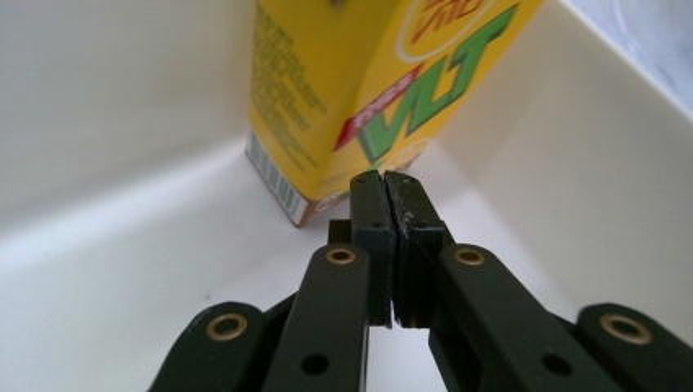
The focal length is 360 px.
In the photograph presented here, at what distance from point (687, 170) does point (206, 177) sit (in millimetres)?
163

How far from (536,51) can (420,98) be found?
5.7 cm

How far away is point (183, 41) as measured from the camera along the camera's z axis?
105mm

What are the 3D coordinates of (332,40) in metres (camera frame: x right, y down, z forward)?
(-0.003, -0.034, 0.076)

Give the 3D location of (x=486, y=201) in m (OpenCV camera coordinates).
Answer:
(0.067, 0.003, 0.169)

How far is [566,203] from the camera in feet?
0.461

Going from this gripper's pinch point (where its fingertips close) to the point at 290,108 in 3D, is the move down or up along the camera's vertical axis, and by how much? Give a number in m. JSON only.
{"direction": "up", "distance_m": 0.027}

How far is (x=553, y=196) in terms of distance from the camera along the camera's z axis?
0.470ft

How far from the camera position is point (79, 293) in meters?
0.114

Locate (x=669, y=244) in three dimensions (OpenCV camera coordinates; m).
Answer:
(0.109, 0.016, 0.119)

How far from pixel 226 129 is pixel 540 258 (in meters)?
0.147

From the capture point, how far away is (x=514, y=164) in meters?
0.151

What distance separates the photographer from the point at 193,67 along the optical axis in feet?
0.374

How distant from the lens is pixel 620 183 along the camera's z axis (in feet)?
0.402

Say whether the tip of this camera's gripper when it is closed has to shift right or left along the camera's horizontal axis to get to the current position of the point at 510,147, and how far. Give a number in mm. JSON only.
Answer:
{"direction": "right", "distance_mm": 60}

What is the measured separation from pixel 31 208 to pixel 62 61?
57 mm

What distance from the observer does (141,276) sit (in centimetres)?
12.0

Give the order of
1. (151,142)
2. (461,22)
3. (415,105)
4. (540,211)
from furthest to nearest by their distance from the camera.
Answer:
(540,211) → (151,142) → (415,105) → (461,22)

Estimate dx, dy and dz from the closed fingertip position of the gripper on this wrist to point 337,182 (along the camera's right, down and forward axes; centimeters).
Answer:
(-1.3, -0.7, 0.8)

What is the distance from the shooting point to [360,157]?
0.104 meters

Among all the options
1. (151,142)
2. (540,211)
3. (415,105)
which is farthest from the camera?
(540,211)

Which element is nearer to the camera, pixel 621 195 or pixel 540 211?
pixel 621 195

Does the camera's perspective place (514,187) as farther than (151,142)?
Yes

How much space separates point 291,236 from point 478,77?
0.088 meters

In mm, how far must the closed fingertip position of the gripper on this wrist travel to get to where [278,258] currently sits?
47

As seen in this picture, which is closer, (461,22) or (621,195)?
(461,22)

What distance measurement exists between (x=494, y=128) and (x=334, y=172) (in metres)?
0.085
